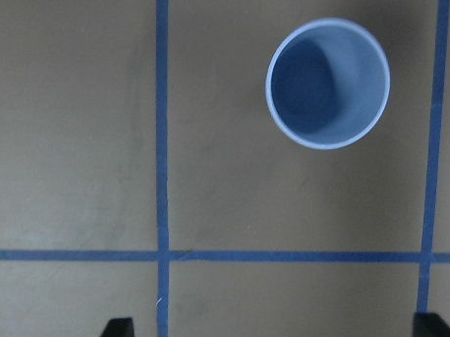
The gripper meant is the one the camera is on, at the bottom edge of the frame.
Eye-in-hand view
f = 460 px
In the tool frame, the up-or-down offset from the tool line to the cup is 4.0 inches up.
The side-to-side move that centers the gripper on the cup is 2.5 inches right.
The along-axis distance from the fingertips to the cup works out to 9.5 inches.
